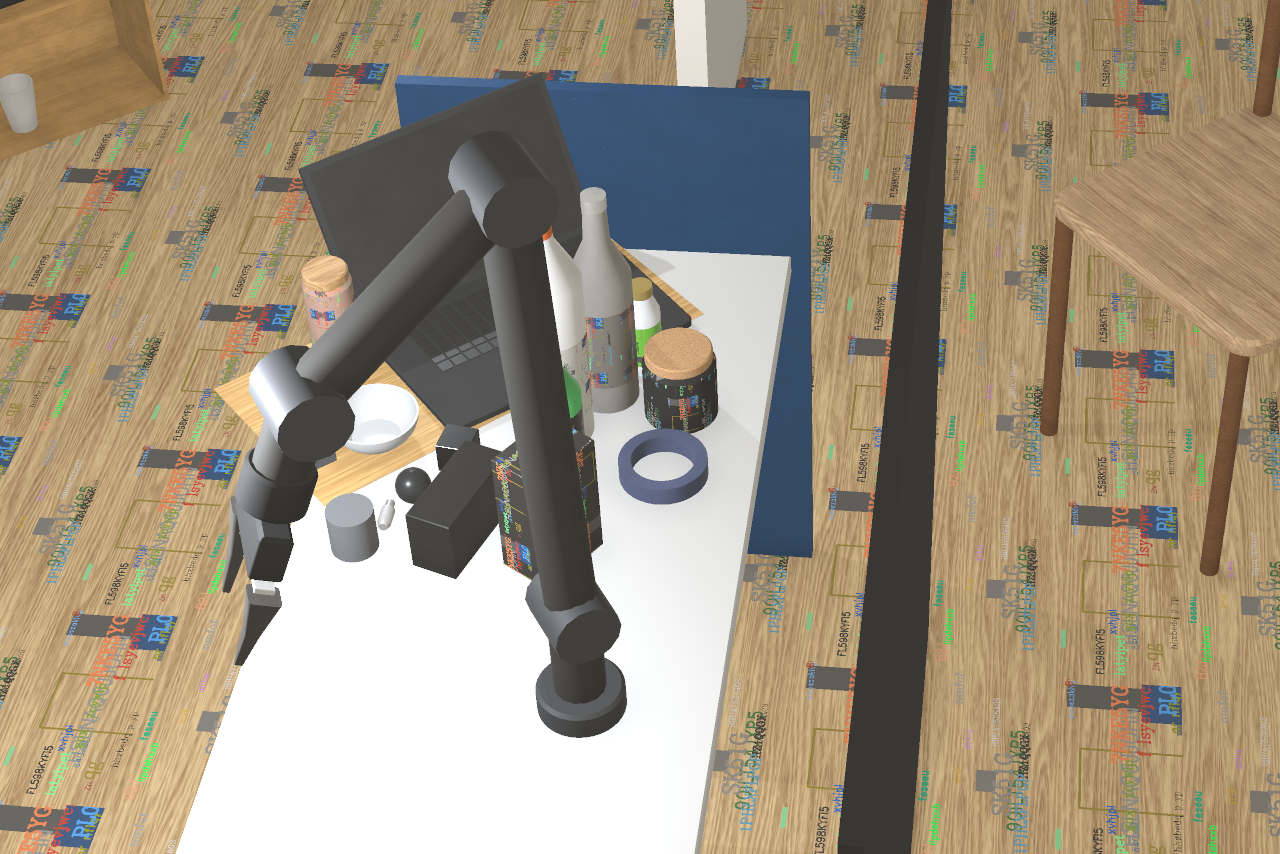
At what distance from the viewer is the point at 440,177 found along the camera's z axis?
319.4 cm

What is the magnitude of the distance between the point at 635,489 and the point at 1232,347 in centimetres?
99.9

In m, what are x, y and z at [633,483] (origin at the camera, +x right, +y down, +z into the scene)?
(-0.008, 0.066, 2.911)

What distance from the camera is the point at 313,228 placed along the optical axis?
177.31 inches

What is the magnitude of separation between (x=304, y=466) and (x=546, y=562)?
0.333m

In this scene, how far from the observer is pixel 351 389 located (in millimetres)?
2241

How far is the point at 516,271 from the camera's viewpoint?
2.246 m

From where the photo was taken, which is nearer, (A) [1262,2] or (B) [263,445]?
(B) [263,445]

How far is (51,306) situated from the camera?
14.353 feet

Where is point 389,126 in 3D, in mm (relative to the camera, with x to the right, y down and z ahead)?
(-472, -566, 4729)

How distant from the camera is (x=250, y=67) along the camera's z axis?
490.2 centimetres

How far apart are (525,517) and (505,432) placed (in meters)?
0.276

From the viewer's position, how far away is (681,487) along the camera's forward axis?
2905 millimetres

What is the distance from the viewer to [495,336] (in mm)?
3139

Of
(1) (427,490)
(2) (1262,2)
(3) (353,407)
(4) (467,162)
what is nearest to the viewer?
(4) (467,162)

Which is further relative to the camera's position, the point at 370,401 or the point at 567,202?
the point at 567,202

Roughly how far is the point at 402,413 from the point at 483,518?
23.8 cm
